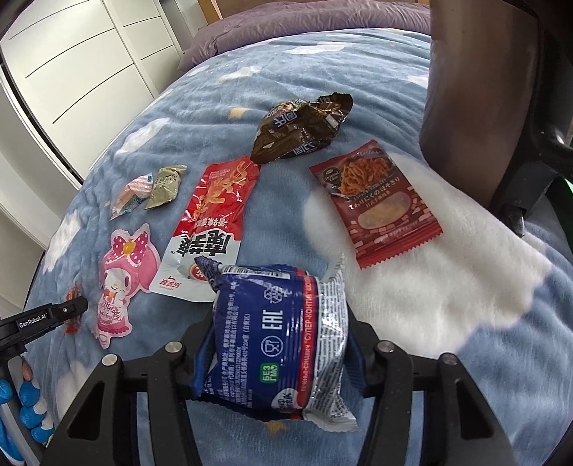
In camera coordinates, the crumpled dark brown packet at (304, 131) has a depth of 171mm.
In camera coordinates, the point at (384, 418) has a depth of 41mm.
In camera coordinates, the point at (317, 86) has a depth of 268mm.
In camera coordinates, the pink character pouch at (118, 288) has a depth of 162mm.
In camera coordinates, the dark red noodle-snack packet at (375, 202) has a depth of 135mm.
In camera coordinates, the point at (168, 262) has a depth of 155mm.
